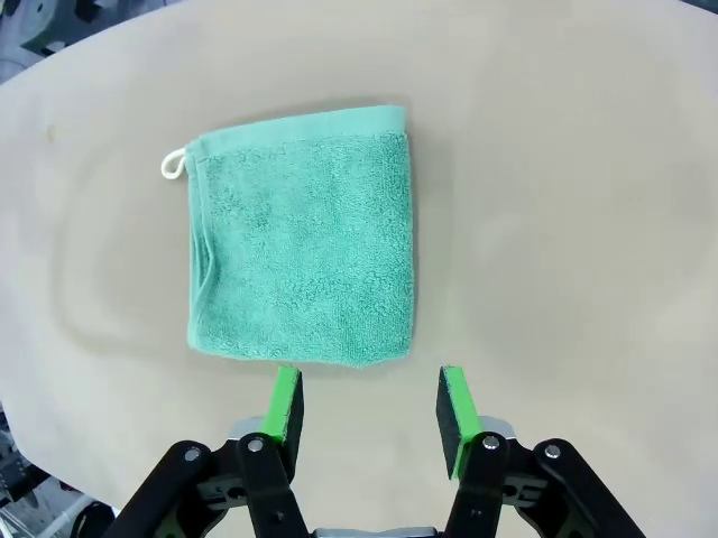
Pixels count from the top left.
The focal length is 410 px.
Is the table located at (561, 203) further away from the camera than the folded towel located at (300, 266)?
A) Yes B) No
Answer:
B) No
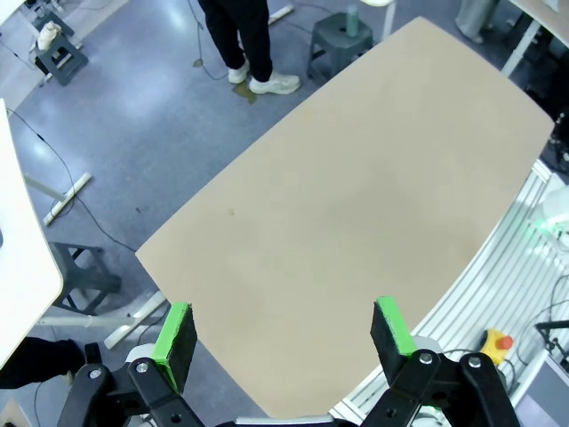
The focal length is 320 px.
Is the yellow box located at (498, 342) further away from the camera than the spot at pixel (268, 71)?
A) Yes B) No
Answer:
B) No
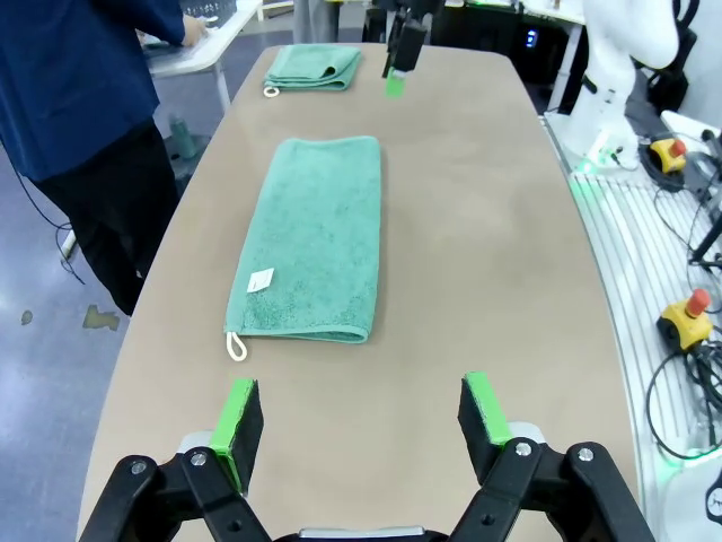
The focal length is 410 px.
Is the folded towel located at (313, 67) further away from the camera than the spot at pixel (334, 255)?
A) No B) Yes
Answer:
B) Yes
